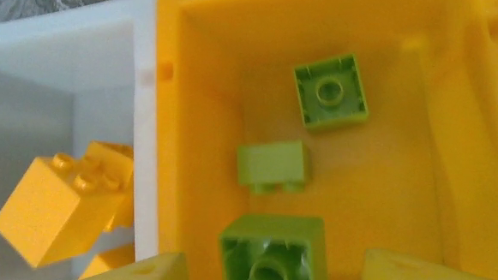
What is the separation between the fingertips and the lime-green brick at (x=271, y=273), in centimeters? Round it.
3
